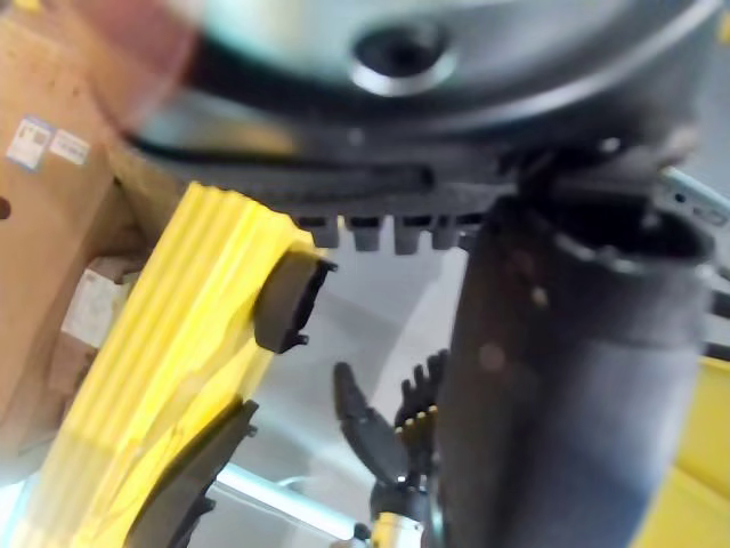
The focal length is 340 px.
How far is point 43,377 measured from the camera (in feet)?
1.371

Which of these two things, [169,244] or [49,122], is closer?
[169,244]

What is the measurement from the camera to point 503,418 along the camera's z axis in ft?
0.174

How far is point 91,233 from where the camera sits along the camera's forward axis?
0.384m

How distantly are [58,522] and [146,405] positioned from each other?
0.134 meters

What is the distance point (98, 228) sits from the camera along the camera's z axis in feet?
1.272

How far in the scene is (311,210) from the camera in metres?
0.081

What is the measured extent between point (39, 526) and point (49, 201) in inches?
12.77

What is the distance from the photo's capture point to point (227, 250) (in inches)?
9.71

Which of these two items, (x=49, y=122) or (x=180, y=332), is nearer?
(x=180, y=332)

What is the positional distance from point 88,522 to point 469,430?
0.367 metres

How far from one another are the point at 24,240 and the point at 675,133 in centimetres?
55.5

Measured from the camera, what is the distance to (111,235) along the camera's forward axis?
403 millimetres

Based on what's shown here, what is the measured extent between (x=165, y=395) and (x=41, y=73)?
0.385 m

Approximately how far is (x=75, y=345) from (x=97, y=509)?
223 millimetres

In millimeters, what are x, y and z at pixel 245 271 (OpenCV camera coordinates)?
(-117, -19, 296)

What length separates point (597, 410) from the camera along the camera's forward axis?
0.045 m

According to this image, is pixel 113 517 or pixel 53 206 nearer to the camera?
pixel 113 517

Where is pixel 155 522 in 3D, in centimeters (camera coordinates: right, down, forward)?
(-24.5, 24.9, 36.9)

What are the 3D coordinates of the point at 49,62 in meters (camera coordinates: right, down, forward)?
(-0.357, -0.250, 0.354)

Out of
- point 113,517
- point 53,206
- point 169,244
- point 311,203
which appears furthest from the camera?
point 53,206

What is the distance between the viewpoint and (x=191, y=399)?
1.121ft

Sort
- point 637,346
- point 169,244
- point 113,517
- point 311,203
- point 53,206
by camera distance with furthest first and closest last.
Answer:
point 53,206, point 113,517, point 169,244, point 311,203, point 637,346
